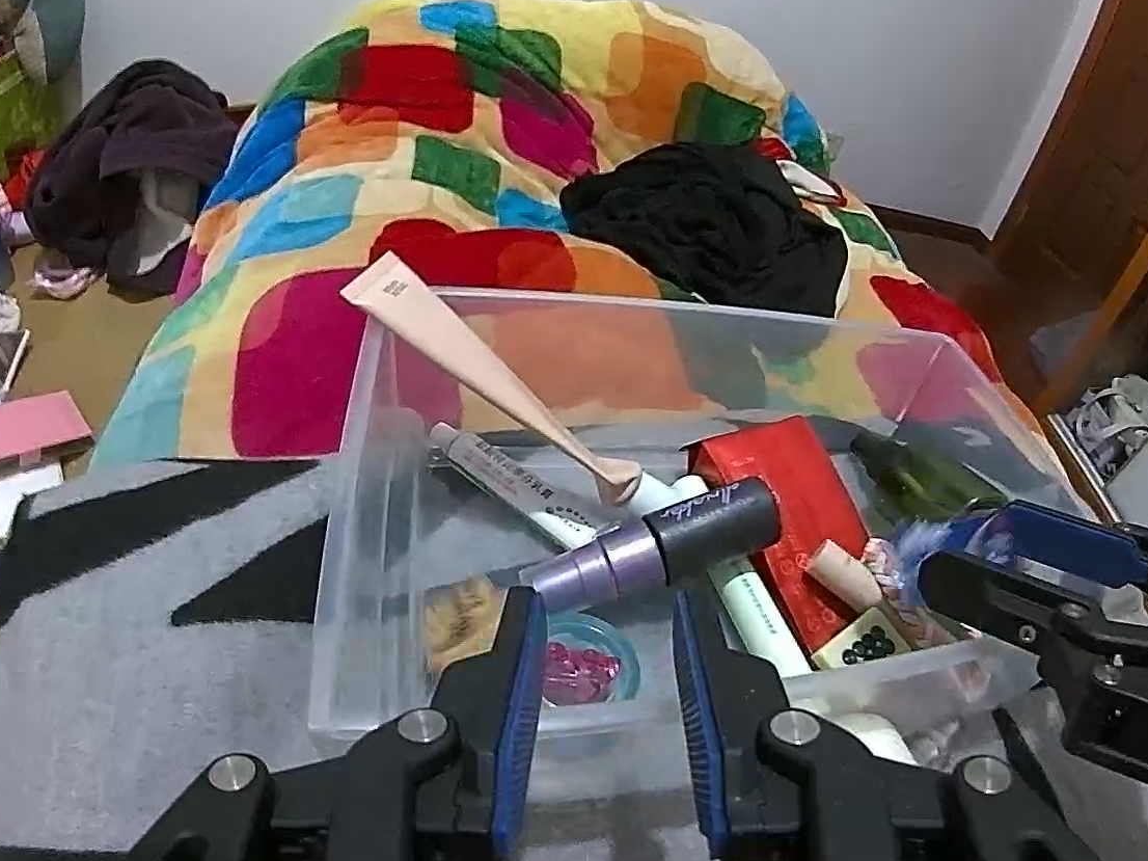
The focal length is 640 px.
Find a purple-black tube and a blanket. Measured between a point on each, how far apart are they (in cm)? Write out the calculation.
Purple-black tube: at (728, 521), depth ≈ 20.6 cm
Blanket: at (434, 133), depth ≈ 61.1 cm
Offset across the image ≈ 42.9 cm
Depth offset = 61.1 - 20.6 = 40.5 cm
Total distance = sqrt(offset across the image^2 + depth offset^2) = sqrt(42.9^2 + 40.5^2) = 59.0 cm
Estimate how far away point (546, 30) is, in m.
0.69
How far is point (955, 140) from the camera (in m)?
1.86
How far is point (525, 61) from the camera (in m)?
0.69
